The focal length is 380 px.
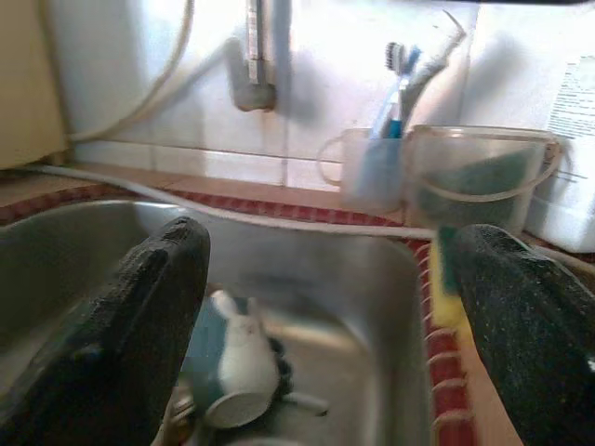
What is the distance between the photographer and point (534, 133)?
0.330 meters

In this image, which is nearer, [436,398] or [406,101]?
[436,398]

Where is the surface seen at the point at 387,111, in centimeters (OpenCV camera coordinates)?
(8.4, -9.6, 34.4)

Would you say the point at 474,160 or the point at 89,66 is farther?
the point at 89,66

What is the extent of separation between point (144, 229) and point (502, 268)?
0.423 meters

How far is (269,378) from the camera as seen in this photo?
0.308m

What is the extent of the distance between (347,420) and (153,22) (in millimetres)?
479

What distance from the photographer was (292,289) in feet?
1.364

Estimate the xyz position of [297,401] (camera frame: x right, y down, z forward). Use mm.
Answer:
(1, 175, 348)

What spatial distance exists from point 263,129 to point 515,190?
0.922 feet

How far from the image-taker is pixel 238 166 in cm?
47.8

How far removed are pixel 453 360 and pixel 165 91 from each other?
436mm

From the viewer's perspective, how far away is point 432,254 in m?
0.276

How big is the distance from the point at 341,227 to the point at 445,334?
0.545 feet

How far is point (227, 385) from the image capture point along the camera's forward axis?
0.967 ft

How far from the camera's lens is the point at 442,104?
1.293ft

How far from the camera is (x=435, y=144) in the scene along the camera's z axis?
1.019ft

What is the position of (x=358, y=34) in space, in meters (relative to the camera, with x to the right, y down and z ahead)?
(0.065, -0.191, 0.392)

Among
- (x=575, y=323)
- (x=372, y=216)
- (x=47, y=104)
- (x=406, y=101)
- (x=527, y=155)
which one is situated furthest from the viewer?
(x=47, y=104)

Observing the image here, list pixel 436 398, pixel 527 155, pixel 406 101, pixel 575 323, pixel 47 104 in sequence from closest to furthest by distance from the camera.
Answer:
pixel 575 323, pixel 436 398, pixel 527 155, pixel 406 101, pixel 47 104

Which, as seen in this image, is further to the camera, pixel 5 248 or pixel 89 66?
pixel 89 66

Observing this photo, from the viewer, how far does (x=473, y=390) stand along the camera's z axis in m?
0.177

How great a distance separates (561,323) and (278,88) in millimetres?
412
